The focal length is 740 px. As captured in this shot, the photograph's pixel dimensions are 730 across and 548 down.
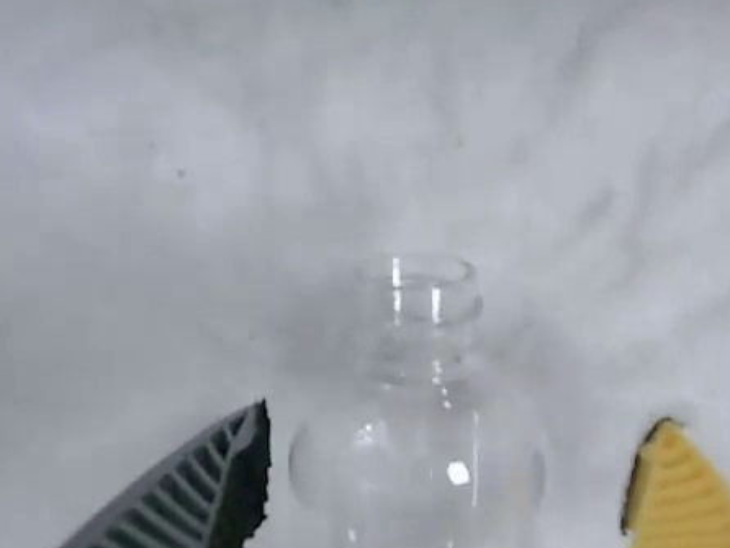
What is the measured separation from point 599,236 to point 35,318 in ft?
0.339

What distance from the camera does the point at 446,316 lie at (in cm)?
13.6

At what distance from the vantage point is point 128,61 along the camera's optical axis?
0.121 meters

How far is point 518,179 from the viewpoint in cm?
12.7

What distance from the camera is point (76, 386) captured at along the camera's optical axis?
0.140 m

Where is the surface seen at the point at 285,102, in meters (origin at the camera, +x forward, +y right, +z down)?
(0.123, -0.013, -0.028)

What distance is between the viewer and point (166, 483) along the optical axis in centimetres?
10.6

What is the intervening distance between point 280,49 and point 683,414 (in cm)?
9.9

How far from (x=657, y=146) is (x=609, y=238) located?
1.7cm

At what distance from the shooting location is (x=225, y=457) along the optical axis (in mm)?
114

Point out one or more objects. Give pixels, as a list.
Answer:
- open-necked bottle (418,460)

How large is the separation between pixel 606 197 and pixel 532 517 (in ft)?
0.210

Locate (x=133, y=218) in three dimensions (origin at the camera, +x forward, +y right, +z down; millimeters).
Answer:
(130, -41, -10)

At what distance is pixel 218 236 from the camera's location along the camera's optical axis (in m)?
0.131

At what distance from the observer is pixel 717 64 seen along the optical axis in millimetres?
123
